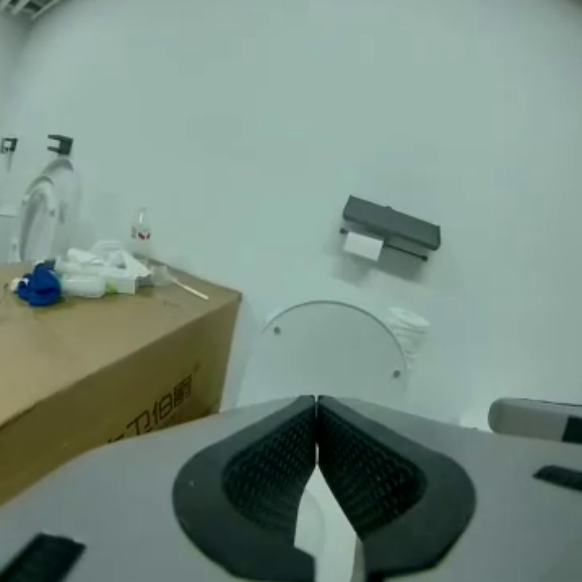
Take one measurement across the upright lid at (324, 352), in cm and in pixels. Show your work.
Actual span ≈ 33.0 cm
Edge pixels: (251, 354), (401, 350)
Span in pixels = sqrt((401 - 251)^2 + (354 - 350)^2) = 150 px
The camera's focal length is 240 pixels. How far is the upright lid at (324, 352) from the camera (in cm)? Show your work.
Depth = focal length * actual span / span in pixels = 240 * 33.0 / 150 = 52.8 cm
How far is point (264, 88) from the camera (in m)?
0.718
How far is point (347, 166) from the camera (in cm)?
71.7
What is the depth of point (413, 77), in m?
0.628
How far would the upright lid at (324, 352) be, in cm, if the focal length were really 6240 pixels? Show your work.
Depth = focal length * actual span / span in pixels = 6240 * 33.0 / 150 = 1372.8 cm
